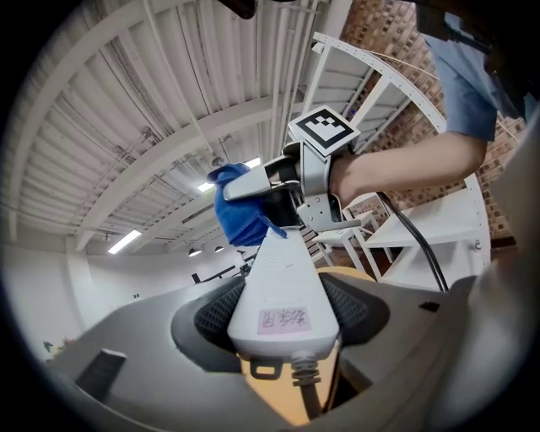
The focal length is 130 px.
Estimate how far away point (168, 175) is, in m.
1.852
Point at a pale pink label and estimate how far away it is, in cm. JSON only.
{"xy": [291, 320], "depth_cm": 6.0}
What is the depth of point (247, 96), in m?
1.431
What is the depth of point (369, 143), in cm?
106.5
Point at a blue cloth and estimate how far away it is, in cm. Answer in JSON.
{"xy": [245, 223], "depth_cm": 16.6}
